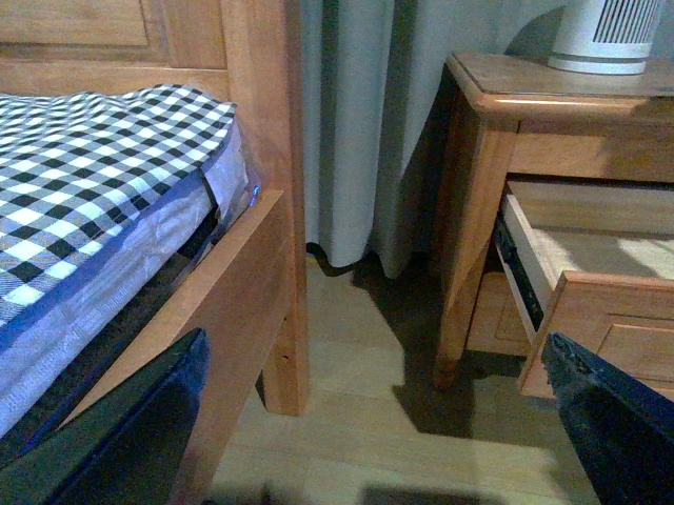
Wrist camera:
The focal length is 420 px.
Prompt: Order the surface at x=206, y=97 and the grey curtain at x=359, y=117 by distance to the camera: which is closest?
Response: The surface at x=206, y=97 sits closer.

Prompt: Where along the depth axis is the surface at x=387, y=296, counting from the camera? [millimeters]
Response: I'd estimate 973 millimeters.

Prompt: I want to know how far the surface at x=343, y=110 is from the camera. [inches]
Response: Roughly 30.9 inches.

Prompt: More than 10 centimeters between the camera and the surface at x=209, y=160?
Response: Yes.

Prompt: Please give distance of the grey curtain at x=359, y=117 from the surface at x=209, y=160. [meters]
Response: 0.512 meters

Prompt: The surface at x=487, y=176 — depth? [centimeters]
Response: 49.6 centimeters, roughly.

